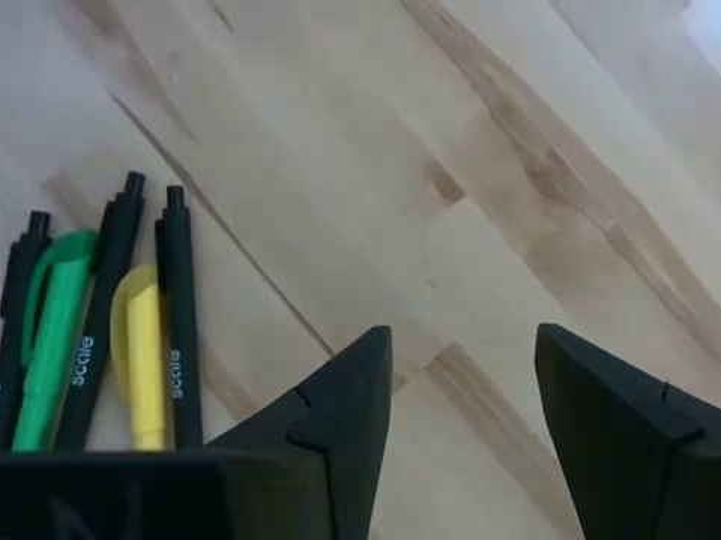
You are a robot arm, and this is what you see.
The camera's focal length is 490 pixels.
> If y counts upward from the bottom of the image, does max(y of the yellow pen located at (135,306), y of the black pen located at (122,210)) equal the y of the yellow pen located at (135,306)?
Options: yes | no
no
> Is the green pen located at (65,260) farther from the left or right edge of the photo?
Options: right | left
right
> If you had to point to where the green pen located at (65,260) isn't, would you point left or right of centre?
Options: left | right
right
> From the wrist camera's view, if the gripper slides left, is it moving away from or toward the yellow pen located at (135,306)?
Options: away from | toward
toward
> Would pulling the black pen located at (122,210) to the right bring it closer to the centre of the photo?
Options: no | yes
yes
